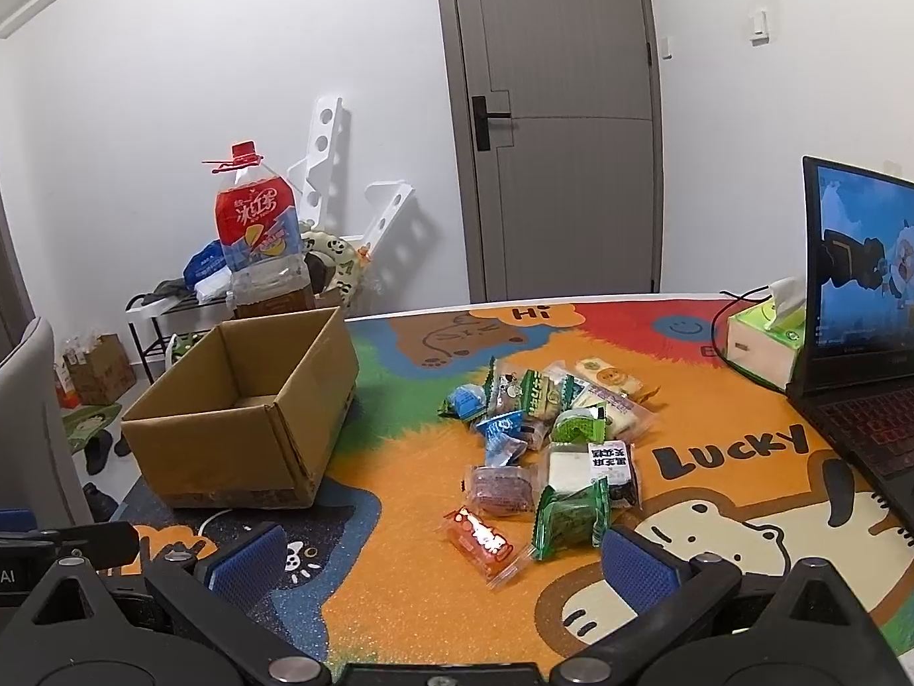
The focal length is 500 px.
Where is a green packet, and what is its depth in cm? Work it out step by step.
Position in the image: (576, 520)
Opposite edges: (534, 525), (609, 513)
Apparent size = sqrt((609 - 534)**2 + (525 - 513)**2) = 76 px
True size ~ 5.1 cm
Depth = focal length * true size / apparent size = 500 * 5.1 / 76 = 33.6 cm
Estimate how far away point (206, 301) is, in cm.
198.2
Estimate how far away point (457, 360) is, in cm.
58.0
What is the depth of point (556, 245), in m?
1.993
